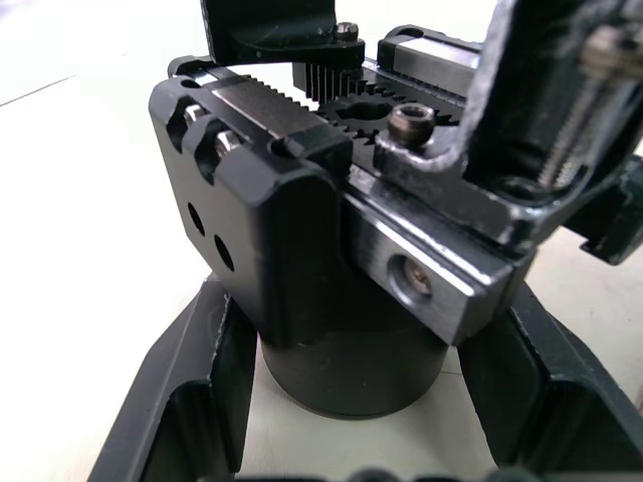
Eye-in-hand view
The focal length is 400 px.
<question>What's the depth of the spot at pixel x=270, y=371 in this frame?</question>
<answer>88 millimetres</answer>
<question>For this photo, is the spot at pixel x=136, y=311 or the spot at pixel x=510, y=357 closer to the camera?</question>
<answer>the spot at pixel x=510, y=357</answer>
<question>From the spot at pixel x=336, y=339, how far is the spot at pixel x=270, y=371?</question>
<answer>25 millimetres</answer>
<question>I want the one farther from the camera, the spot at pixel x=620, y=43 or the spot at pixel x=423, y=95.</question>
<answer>the spot at pixel x=423, y=95</answer>
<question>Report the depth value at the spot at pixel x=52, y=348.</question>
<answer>100 millimetres</answer>
